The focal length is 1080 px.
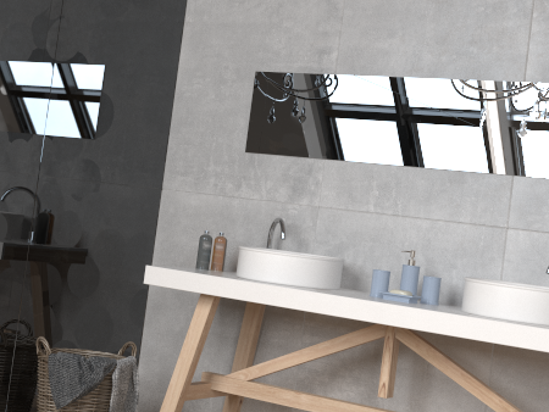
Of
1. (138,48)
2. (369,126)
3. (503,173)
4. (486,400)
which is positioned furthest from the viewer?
(138,48)

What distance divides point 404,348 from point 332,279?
0.43m

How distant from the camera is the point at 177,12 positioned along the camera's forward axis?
517 cm

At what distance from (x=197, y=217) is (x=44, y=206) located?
0.81 meters

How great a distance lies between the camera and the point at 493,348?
4.29 m

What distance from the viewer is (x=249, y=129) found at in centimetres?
497

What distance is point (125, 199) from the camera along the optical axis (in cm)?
498

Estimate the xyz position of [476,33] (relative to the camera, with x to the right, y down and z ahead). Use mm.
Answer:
(834, -713, 4436)

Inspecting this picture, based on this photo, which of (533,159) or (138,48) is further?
(138,48)

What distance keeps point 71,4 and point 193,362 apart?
1584mm

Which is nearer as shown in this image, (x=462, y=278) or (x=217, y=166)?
(x=462, y=278)

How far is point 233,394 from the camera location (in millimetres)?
4804

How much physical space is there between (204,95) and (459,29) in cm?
129

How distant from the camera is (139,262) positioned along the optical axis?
16.8ft

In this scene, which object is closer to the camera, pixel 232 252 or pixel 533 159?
pixel 533 159

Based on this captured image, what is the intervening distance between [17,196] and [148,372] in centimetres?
120

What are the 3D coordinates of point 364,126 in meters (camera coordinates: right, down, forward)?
(0.39, -0.35, 4.66)

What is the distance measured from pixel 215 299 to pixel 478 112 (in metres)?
1.32

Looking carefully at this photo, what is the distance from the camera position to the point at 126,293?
5058 mm

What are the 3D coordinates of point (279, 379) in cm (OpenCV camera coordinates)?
(2, 76, 478)

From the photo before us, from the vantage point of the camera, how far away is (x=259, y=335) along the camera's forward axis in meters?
4.86

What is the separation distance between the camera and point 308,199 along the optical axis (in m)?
4.78

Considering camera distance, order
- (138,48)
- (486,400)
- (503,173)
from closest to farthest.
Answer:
(486,400), (503,173), (138,48)
